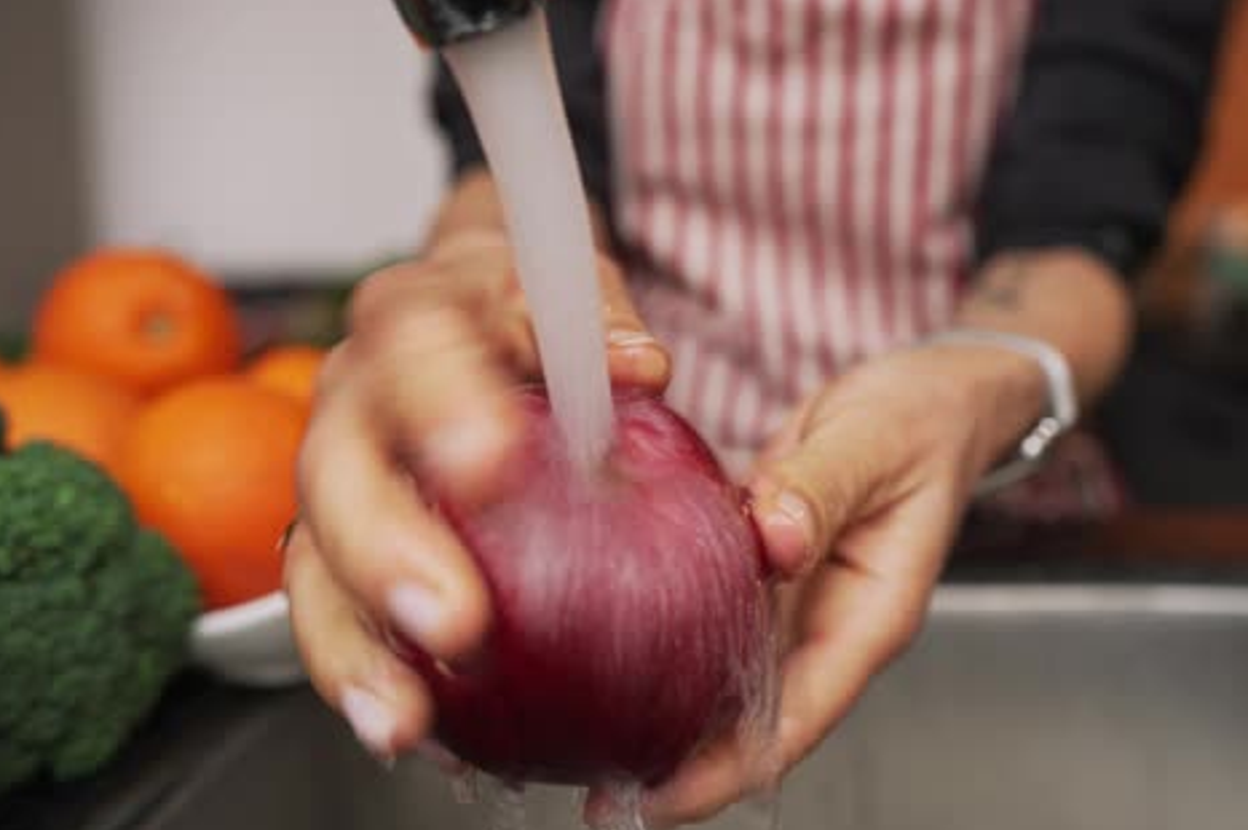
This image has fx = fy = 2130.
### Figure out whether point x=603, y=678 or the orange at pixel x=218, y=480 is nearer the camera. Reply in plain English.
I'd say point x=603, y=678.

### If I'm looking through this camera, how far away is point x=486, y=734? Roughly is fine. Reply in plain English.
50 centimeters from the camera.

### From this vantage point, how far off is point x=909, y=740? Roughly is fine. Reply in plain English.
Estimated at 84 centimeters.

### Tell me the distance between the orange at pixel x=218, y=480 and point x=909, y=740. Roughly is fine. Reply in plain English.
approx 30 centimeters

